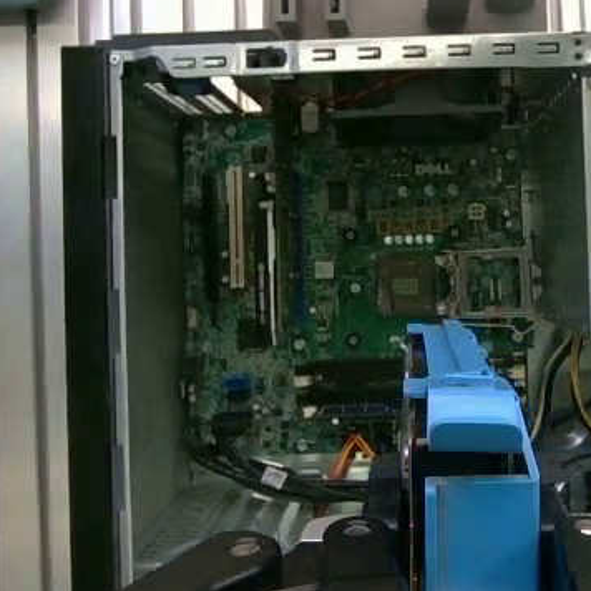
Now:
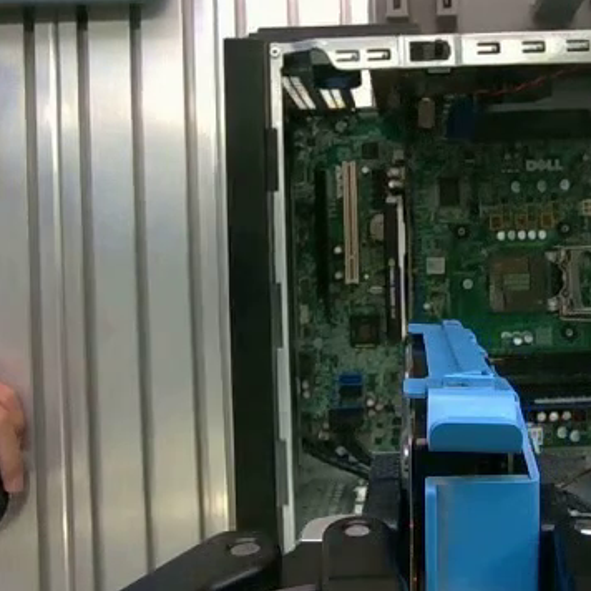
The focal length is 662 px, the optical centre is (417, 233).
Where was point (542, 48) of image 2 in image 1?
[377, 55]
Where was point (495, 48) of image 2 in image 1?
[331, 55]
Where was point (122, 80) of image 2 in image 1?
[19, 84]
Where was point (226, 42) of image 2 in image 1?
[65, 50]
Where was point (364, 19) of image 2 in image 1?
[258, 23]
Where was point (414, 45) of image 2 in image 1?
[250, 52]
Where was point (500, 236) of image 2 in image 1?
[387, 240]
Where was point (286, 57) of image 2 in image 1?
[128, 64]
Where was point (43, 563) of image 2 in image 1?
out of view
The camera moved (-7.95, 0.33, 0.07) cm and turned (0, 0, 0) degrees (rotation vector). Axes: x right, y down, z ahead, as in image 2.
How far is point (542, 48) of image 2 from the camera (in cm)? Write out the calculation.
Match in image 1: (377, 55)
Lens distortion: small
With the camera's turn undone = (377, 55) rotated by (0, 0, 0) degrees = (377, 55)
Disparity in x = 377 - 542 = -165 px
Pixels from centre = 377 - 417 = -40 px
Depth = (focal length × move right - pixels from centre × move ahead) / disparity = (662 × (-7.95) - (-40) × 0.07) / (-165) = (-5262.9 - (-2.8)) / (-165) = -5260.1 / (-165) = 31.9 cm
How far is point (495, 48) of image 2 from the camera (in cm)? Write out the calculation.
Match in image 1: (331, 55)
Lens distortion: small
With the camera's turn undone = (331, 55) rotated by (0, 0, 0) degrees = (331, 55)
Disparity in x = 331 - 495 = -164 px
Pixels from centre = 331 - 417 = -86 px
Depth = (focal length × move right - pixels from centre × move ahead) / disparity = (662 × (-7.95) - (-86) × 0.07) / (-164) = (-5262.9 - (-6.02)) / (-164) = -5256.88 / (-164) = 32.1 cm
